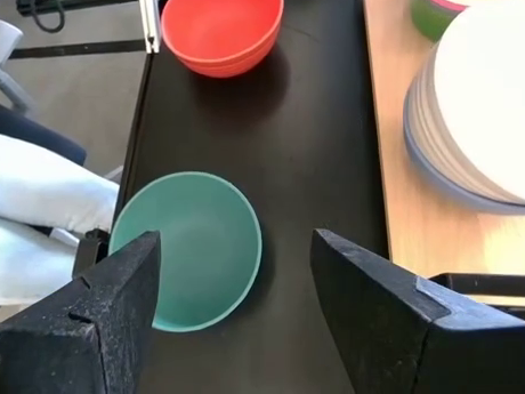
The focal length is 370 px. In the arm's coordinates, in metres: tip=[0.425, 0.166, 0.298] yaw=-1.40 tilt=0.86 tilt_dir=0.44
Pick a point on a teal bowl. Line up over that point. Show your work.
Teal bowl: pixel (190, 206)
Going straight down, the gripper lands at: (309, 335)
Error right in the picture: about -0.109 m
Error up in the picture: about 0.129 m
Picture right, in the arm's axes = (cos(yaw), sin(yaw)) = (cos(-1.40), sin(-1.40)) = (0.170, -0.985)
Picture up, in the arm's axes = (-sin(yaw), cos(yaw)) = (0.985, 0.170)
Move = error right * picture right + error up * picture up = -0.109 * (0.170, -0.985) + 0.129 * (0.985, 0.170) = (0.109, 0.129) m
Target = tip + move = (0.425, 0.166) + (0.109, 0.129) = (0.534, 0.295) m
Distance to move = sqrt(0.109^2 + 0.129^2) = 0.169 m
Lined up before the move (within 0.02 m)? 0.169 >= 0.02, so no
